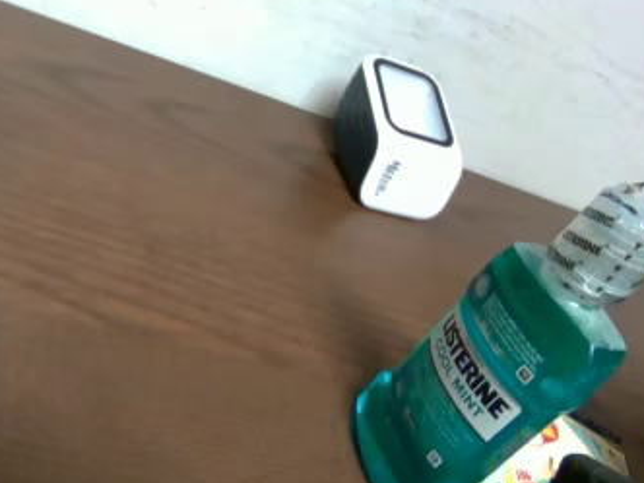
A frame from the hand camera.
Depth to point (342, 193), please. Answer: Roughly 53.9 centimetres.
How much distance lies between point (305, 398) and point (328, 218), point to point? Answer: Roughly 19.0 centimetres.
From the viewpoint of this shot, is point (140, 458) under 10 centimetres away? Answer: No.
